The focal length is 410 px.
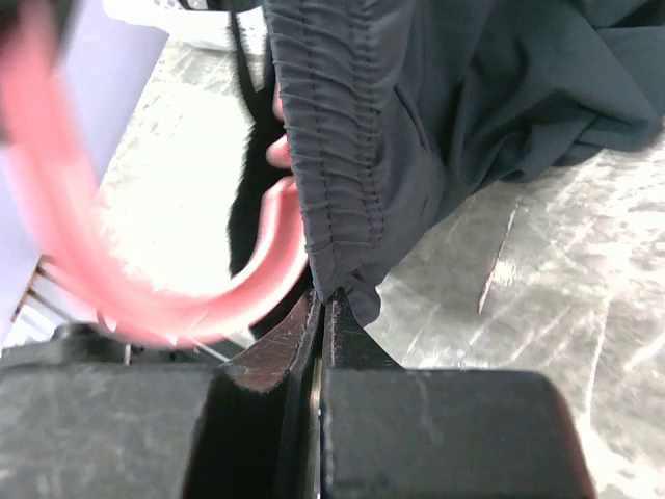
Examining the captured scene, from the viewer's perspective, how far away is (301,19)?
11.9cm

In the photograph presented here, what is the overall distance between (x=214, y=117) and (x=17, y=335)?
384 millimetres

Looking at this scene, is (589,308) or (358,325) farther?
(589,308)

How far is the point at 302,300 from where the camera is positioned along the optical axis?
127 millimetres

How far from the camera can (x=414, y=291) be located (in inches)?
13.08

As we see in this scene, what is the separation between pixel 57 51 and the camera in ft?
0.391

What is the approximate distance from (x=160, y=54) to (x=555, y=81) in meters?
0.521

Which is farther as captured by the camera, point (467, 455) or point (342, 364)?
point (342, 364)

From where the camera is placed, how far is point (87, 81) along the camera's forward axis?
1.716ft

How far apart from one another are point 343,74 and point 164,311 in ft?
0.305

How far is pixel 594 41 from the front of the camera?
27.4 cm

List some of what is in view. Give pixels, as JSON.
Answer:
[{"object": "hanger", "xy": [223, 301]}]

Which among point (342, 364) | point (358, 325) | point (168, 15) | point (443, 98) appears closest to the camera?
point (342, 364)

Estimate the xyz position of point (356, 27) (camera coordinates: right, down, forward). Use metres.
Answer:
(0.005, -0.068, 0.126)

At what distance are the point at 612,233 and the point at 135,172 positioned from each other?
0.517 meters

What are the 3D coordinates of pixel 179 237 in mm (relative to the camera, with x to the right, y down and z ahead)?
(-181, -11, 456)

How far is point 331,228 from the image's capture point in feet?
0.436

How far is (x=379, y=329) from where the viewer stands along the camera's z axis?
336 millimetres
